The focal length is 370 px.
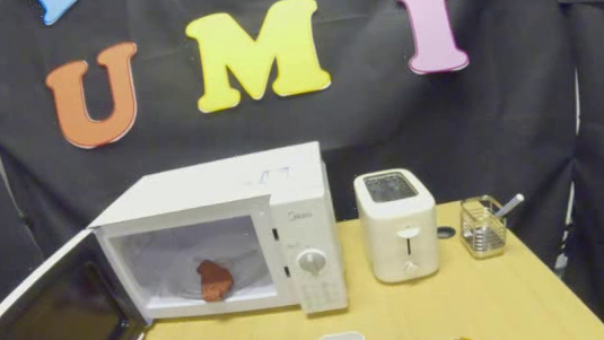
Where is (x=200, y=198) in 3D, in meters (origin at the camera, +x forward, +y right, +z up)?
(0.559, -0.164, -0.048)

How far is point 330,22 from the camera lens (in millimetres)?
882

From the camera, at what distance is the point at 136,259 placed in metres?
0.636

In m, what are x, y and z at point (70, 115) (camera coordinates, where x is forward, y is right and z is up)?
(0.924, -0.718, 0.211)

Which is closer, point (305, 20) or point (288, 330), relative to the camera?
point (288, 330)

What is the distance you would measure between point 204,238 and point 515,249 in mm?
661

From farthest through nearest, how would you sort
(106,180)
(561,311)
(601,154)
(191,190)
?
(106,180), (601,154), (191,190), (561,311)

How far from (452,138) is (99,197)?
106.8 cm

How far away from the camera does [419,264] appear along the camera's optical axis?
0.597 m

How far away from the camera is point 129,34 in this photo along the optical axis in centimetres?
86.9

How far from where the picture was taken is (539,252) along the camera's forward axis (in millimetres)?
1002

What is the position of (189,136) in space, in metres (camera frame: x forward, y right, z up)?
(0.965, -0.316, 0.112)

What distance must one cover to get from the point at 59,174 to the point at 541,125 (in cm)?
149.8

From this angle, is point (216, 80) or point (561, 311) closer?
point (561, 311)

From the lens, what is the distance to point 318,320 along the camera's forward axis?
55.8cm

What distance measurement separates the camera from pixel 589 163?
0.804m

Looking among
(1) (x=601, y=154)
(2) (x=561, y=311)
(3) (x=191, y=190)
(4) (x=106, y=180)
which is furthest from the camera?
(4) (x=106, y=180)

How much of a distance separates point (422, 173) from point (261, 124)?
18.42 inches

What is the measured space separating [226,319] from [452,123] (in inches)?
30.84

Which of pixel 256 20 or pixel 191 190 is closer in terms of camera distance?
pixel 191 190

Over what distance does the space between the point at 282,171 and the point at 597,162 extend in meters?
0.880

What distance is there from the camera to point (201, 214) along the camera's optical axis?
53.0 cm

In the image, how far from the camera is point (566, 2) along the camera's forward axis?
0.724 metres
